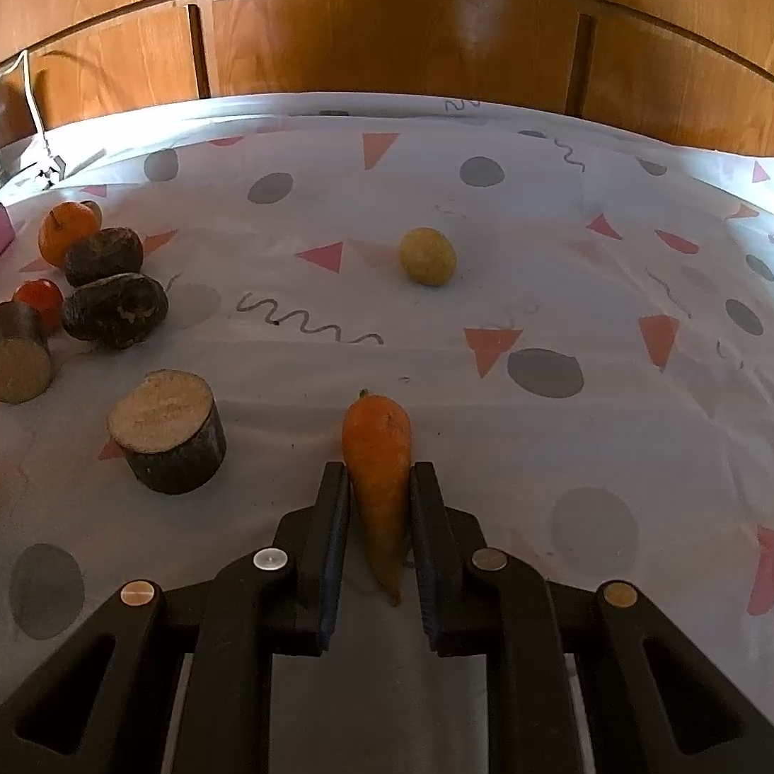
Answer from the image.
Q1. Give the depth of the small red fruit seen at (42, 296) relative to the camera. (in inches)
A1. 6.3 inches.

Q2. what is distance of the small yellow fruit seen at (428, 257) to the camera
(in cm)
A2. 19.0 centimeters.

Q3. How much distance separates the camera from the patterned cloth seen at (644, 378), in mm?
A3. 158 millimeters.

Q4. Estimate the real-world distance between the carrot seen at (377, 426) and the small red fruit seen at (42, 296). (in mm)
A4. 170 millimeters.

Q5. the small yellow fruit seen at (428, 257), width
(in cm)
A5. 2.6 centimeters.

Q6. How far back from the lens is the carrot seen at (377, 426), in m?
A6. 0.124 meters.

